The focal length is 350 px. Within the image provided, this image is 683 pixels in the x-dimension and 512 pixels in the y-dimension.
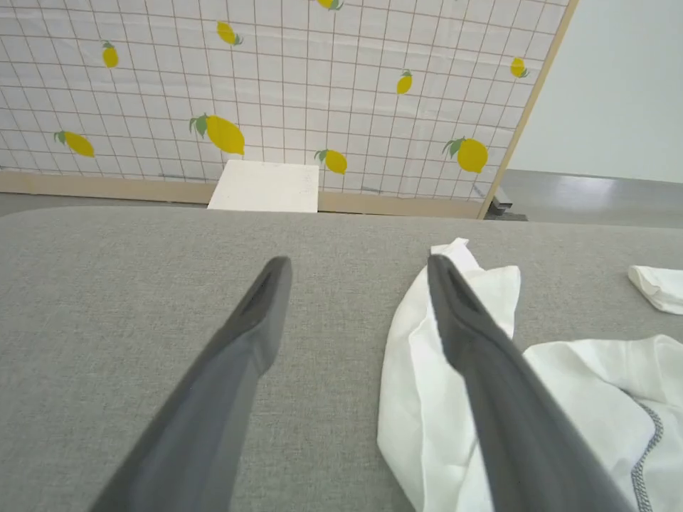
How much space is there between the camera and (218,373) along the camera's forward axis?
73 millimetres

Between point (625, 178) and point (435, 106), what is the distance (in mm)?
827

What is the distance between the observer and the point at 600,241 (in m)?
0.395

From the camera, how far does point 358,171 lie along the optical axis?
33.89 inches

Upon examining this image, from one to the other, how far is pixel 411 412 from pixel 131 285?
233 millimetres

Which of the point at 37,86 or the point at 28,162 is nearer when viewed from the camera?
the point at 37,86

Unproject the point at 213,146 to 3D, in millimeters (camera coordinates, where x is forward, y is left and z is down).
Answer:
(801, 297, -254)

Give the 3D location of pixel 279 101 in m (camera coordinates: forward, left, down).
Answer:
(0.733, 0.133, -0.332)

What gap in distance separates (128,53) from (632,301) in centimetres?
88.0

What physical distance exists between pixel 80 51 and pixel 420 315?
0.813 meters

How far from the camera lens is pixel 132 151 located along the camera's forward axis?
2.630 ft

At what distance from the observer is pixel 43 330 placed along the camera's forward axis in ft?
0.810

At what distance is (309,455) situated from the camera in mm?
200

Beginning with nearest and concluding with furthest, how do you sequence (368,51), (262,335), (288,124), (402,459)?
(262,335) < (402,459) < (368,51) < (288,124)

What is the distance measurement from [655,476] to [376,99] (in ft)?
2.370

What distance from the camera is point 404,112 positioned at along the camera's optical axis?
2.487 feet

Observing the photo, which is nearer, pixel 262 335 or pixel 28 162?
pixel 262 335

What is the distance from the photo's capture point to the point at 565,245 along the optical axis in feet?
1.235

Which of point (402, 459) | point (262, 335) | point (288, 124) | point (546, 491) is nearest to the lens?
point (546, 491)

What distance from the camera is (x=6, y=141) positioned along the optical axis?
0.767 metres

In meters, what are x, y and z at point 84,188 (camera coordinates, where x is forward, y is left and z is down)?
(0.866, 0.649, -0.170)

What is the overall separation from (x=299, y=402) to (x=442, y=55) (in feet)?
2.337

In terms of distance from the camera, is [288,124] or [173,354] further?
[288,124]
